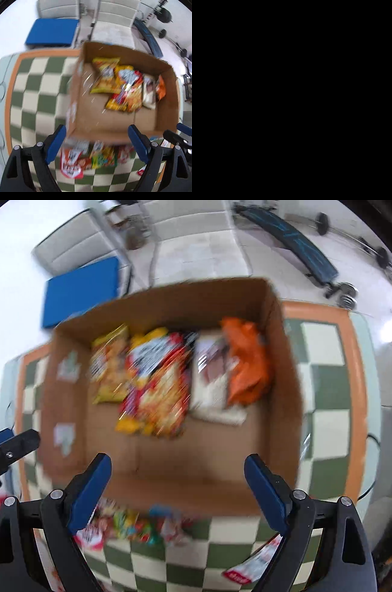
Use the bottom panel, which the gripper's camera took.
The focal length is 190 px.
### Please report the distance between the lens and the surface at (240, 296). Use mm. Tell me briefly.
The surface at (240, 296) sits 194 millimetres from the camera.

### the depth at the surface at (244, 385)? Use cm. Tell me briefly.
The z-distance from the camera to the surface at (244, 385) is 22.0 centimetres.

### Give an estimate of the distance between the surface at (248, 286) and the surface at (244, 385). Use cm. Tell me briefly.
The estimated distance from the surface at (244, 385) to the surface at (248, 286) is 11.7 centimetres.

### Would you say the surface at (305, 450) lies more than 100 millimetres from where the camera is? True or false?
True

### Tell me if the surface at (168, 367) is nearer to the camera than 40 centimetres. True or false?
True

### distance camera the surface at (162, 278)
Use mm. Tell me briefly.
The surface at (162, 278) appears at a camera distance of 658 millimetres.

